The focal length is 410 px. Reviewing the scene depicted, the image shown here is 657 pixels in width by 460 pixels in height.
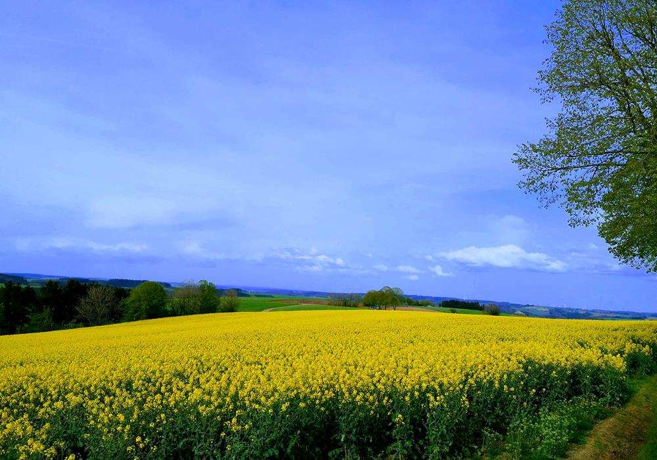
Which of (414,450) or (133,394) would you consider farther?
(133,394)

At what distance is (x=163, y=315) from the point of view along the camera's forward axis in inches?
2837

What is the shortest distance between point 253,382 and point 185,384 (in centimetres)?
262

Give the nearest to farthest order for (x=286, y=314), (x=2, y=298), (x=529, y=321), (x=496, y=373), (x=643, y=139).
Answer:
(x=496, y=373)
(x=643, y=139)
(x=529, y=321)
(x=286, y=314)
(x=2, y=298)

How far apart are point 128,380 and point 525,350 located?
41.6 ft

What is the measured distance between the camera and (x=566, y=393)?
11570 mm

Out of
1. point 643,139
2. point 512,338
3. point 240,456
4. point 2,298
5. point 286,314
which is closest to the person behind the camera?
point 240,456

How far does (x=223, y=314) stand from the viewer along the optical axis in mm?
51344

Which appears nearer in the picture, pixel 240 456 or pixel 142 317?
pixel 240 456

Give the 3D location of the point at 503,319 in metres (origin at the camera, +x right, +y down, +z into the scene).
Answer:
(13.06, 6.64, 30.67)

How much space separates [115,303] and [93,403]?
70.5 metres

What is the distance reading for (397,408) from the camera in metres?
8.54

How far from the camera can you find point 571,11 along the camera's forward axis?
17.0 metres

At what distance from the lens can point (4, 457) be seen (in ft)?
26.2

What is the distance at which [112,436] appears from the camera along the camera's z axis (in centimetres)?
775

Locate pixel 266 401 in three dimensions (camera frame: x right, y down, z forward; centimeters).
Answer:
(-126, 348, 836)

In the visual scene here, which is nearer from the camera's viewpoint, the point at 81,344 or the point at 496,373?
the point at 496,373

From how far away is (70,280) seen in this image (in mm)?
71438

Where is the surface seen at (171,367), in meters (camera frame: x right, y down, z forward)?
(-5.02, 4.37, 13.12)

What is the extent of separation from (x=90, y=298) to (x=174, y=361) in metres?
64.4

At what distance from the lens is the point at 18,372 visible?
46.5 ft

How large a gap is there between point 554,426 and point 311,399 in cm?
530

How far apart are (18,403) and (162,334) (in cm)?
1433
